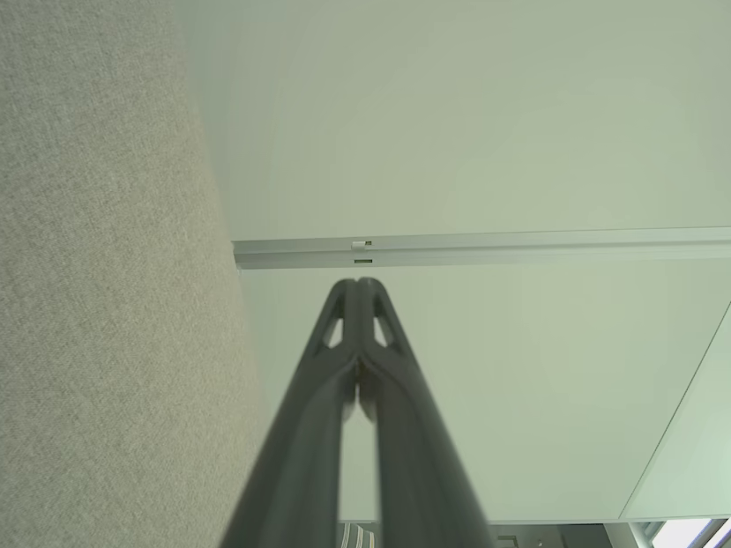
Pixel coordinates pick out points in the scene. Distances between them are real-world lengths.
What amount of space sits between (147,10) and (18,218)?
183 mm

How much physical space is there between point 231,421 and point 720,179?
0.69 metres

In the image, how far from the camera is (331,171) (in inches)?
23.83

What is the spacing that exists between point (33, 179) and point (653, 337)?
0.87m

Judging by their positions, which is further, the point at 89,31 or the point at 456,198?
the point at 456,198

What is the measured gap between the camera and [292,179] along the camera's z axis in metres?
0.61

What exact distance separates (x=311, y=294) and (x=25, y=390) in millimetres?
575

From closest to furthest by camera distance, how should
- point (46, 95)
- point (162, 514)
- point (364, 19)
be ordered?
point (46, 95) → point (162, 514) → point (364, 19)

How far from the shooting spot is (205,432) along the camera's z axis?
0.32 m

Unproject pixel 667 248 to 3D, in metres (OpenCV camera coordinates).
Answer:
(0.445, -0.039, 0.647)

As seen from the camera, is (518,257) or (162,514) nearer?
(162,514)

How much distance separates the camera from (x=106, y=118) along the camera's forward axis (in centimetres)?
21.8

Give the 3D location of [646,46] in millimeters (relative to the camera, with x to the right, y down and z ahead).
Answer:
(330, -267, 504)

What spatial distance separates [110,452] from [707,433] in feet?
3.69

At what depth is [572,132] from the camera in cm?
56.2

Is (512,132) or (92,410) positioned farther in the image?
(512,132)

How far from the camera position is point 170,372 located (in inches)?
10.78

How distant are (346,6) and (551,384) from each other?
71.6 centimetres

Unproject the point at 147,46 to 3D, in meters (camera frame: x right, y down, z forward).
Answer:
(-0.139, -0.147, 0.264)

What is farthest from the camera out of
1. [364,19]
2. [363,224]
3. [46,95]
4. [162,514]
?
[363,224]

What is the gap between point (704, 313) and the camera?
72.0 cm

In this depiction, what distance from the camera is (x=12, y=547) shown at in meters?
0.15

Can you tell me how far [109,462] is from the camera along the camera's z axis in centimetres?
21.0
